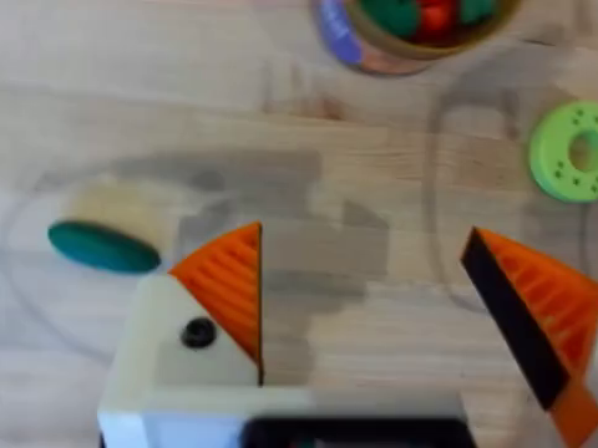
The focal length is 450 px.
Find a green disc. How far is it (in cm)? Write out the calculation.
Pixel: (582, 122)
Endpoints: (579, 102), (579, 202)
Span in the image = 202 - 102 = 100 px
Physical span ≈ 8.8 cm
Depth = focal length × physical span / span in the image = 450 × 8.8 / 100 = 39.6 cm
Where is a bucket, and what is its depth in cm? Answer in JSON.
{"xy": [374, 51], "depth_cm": 33.6}
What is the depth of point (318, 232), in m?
0.406
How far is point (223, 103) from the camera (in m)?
0.391
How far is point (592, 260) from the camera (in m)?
0.435
